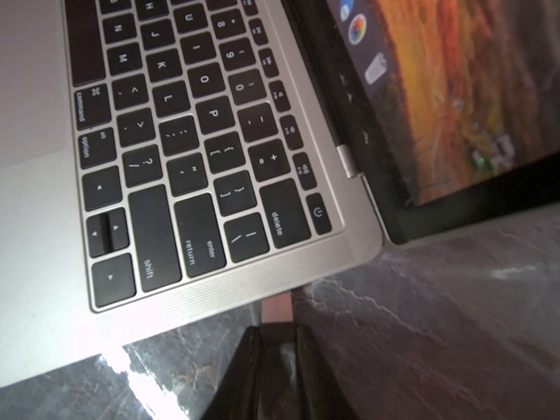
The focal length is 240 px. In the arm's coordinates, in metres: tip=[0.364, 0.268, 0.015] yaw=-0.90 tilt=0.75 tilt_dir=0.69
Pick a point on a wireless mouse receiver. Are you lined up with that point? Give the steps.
Wireless mouse receiver: at (277, 308)
Where the gripper would land, going straight down: (275, 339)
Error right in the image ≈ 0.001 m
Error up in the image ≈ 0.012 m
Image right, in the arm's axes = (cos(yaw), sin(yaw)) = (cos(-0.90), sin(-0.90)) = (0.622, -0.783)
Image up, in the arm's axes = (-sin(yaw), cos(yaw)) = (0.783, 0.622)
Move = error right × image right + error up × image up = 0.001 × (0.622, -0.783) + 0.012 × (0.783, 0.622) = (0.010, 0.007) m
Target = tip + move = (0.364, 0.268) + (0.010, 0.007) = (0.374, 0.275) m
Distance to move = √(0.010² + 0.007²) = 0.012 m
Lined up (within 0.02 m)? 0.012 < 0.02, so yes
